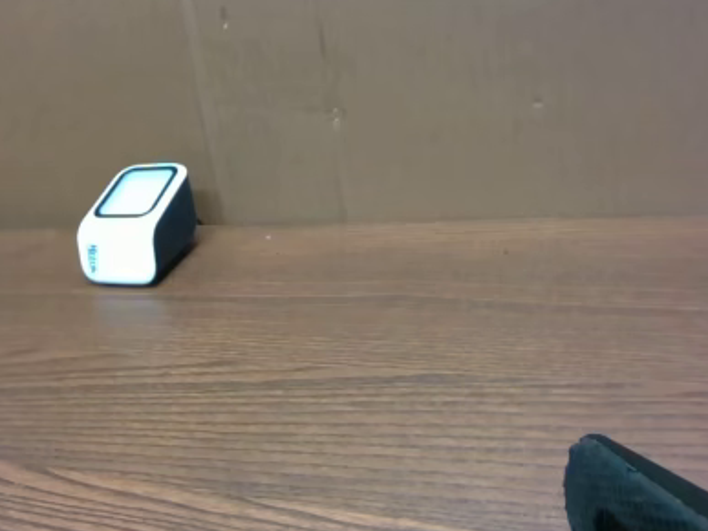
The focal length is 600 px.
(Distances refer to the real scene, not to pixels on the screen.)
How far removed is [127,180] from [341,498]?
1.409 ft

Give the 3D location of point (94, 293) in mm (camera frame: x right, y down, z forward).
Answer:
(-260, 29, 569)

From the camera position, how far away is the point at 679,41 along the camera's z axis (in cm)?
52.4

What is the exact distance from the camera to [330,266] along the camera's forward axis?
0.573 metres

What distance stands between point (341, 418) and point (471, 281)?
19.4 cm

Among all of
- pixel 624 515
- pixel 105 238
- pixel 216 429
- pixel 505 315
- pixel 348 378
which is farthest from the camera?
pixel 105 238

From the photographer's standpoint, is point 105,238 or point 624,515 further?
point 105,238

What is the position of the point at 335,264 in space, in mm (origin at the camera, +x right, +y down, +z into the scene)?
(-19, -1, 575)

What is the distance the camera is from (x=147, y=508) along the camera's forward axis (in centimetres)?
32.9

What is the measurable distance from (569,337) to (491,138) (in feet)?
0.767

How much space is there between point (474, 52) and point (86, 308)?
437 millimetres

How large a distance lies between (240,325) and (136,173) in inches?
9.47

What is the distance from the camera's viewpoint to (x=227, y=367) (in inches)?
17.43

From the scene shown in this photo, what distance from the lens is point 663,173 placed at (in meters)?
0.579

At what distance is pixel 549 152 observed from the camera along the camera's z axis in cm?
59.0

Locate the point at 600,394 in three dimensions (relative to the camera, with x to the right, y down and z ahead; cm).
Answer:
(15.0, 7.9, 38.6)

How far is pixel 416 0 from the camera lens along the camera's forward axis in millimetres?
544

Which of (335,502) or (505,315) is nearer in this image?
(335,502)

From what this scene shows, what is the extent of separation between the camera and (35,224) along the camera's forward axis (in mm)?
774

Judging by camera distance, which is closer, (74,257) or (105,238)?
(105,238)

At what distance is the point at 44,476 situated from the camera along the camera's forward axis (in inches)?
13.99

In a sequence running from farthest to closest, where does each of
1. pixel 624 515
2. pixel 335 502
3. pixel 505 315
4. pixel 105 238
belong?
pixel 105 238
pixel 505 315
pixel 335 502
pixel 624 515

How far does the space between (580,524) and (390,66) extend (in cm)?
53.5
